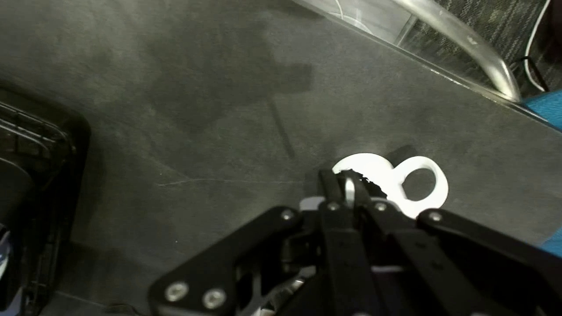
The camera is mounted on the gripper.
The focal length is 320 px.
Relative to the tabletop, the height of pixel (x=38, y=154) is 71 millimeters.
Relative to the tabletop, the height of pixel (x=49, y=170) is 81 millimeters.
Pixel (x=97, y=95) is 0 millimeters above the tabletop.
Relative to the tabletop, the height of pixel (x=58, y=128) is 46 millimeters.
